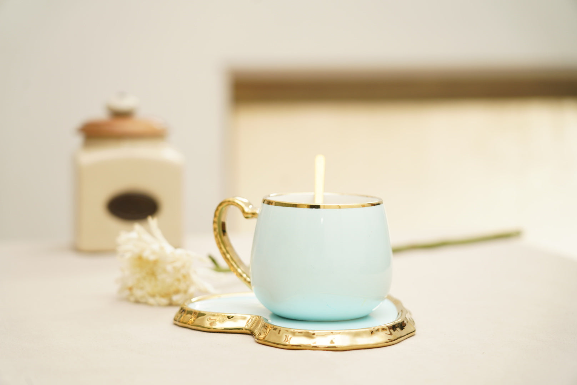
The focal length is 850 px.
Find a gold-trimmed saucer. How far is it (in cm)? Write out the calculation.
Position in the image: (296, 330)
Endpoints: (175, 315), (414, 332)
Span in the image = sqrt((414 - 175)^2 + (332 - 315)^2) = 240 px
Physical span ≈ 15.8 cm
Distance = focal length * physical span / span in the image = 850 * 15.8 / 240 = 56.0 cm
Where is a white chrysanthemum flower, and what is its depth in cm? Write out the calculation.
Position in the image: (157, 268)
Endpoints: (116, 240), (211, 291)
Span in the image = sqrt((211 - 116)^2 + (291 - 240)^2) = 108 px
Physical span ≈ 8.2 cm
Distance = focal length * physical span / span in the image = 850 * 8.2 / 108 = 64.5 cm
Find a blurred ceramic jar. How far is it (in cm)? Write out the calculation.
Position in the image: (126, 178)
Endpoints: (113, 248), (133, 96)
Span in the image = sqrt((133 - 113)^2 + (248 - 96)^2) = 153 px
Physical span ≈ 16.2 cm
Distance = focal length * physical span / span in the image = 850 * 16.2 / 153 = 90.0 cm
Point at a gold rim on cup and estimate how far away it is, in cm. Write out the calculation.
Position in the image: (320, 205)
Endpoints: (262, 200), (381, 201)
Span in the image = sqrt((381 - 262)^2 + (201 - 200)^2) = 119 px
Physical span ≈ 7.8 cm
Distance = focal length * physical span / span in the image = 850 * 7.8 / 119 = 55.7 cm
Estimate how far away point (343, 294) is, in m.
0.539
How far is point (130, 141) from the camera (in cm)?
89.9
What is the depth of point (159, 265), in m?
0.642
